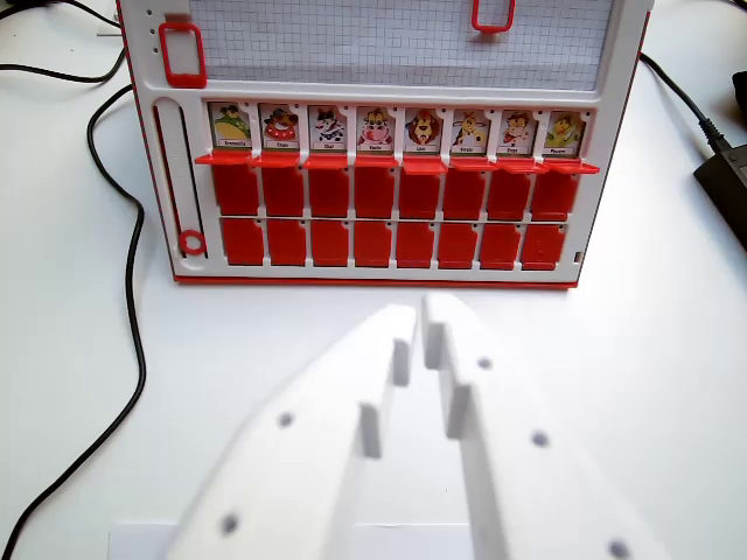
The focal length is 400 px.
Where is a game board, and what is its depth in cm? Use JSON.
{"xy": [385, 140], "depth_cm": 27.4}
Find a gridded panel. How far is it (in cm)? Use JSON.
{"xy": [397, 40], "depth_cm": 24.5}
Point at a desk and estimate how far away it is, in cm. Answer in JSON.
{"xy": [654, 303], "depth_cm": 32.3}
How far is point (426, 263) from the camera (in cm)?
30.4
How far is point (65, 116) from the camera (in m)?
0.368
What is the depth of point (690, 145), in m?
0.382
